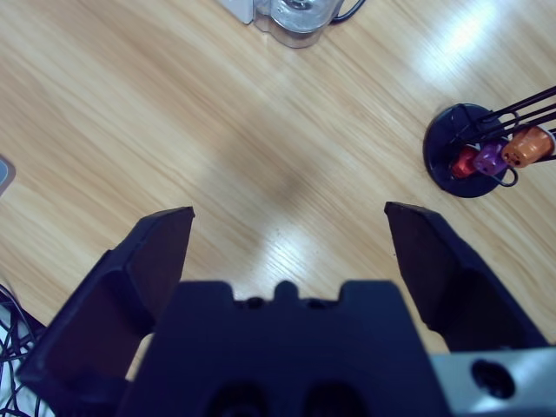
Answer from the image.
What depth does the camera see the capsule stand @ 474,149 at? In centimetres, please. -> roughly 27 centimetres
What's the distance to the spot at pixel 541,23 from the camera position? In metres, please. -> roughly 0.32 metres
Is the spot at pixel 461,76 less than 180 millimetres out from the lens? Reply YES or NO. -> NO
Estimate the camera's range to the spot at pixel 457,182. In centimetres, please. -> roughly 30 centimetres
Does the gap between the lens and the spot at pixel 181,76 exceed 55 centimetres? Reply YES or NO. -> NO
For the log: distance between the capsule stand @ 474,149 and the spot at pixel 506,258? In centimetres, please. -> roughly 16 centimetres
